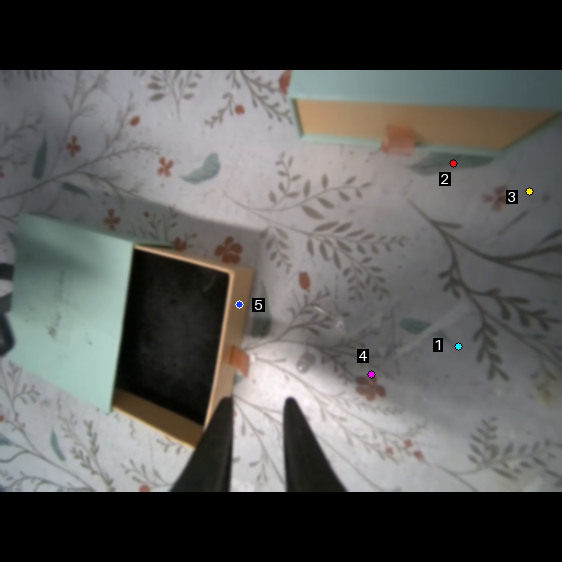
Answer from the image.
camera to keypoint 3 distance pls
113 mm
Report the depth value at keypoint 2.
117 mm
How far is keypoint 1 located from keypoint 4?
42 mm
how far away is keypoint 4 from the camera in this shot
131 mm
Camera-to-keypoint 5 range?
123 mm
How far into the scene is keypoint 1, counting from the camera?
123 mm
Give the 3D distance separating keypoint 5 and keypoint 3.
139 mm
